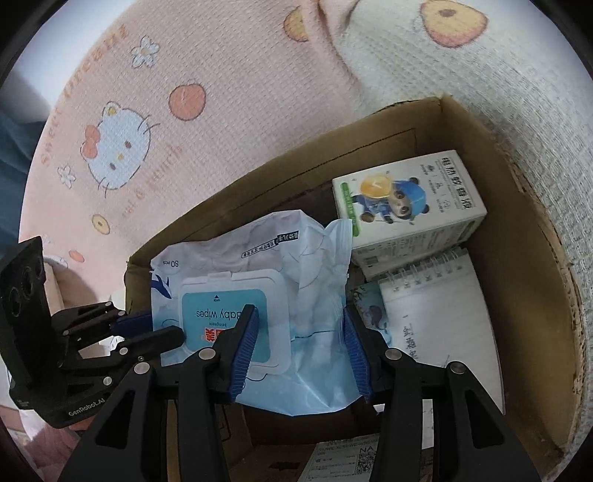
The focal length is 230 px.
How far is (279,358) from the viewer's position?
0.108 metres

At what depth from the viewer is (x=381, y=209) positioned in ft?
0.418

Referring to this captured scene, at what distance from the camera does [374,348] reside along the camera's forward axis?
8.2 cm

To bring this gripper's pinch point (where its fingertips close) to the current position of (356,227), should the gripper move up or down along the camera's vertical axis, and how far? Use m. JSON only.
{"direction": "up", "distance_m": 0.048}

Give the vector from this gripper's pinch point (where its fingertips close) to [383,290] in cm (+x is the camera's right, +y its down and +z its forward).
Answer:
(6.1, -0.5, 2.7)

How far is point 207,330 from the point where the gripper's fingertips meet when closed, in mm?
63

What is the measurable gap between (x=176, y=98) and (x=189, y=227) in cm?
26.2

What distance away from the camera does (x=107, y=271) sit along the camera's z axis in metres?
0.468

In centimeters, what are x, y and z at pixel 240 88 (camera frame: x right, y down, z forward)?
(-9.0, -24.9, 28.5)

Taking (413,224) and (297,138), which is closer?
(413,224)

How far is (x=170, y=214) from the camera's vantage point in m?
0.397

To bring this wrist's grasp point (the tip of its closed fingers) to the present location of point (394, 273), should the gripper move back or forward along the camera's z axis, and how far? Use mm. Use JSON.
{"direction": "forward", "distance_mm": 29}

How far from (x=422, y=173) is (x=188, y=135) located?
1.177ft

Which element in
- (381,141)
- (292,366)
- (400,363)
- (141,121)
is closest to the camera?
(400,363)

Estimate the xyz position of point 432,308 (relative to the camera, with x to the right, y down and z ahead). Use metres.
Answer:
(0.093, 0.042, 0.136)

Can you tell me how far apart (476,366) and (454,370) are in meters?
0.083

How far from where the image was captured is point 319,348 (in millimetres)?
107

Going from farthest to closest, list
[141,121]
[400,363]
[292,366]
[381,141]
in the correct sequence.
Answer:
[141,121] > [381,141] > [292,366] > [400,363]

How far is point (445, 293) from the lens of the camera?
0.135 meters

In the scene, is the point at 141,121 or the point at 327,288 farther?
the point at 141,121

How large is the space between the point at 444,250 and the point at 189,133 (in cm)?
39.1

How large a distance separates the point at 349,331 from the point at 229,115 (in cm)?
35.4

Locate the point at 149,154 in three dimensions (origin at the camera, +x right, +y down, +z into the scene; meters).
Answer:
(-0.268, -0.168, 0.322)

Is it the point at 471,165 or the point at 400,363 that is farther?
the point at 471,165

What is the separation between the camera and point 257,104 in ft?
0.999

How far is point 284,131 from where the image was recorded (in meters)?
0.329

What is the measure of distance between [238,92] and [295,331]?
350 millimetres
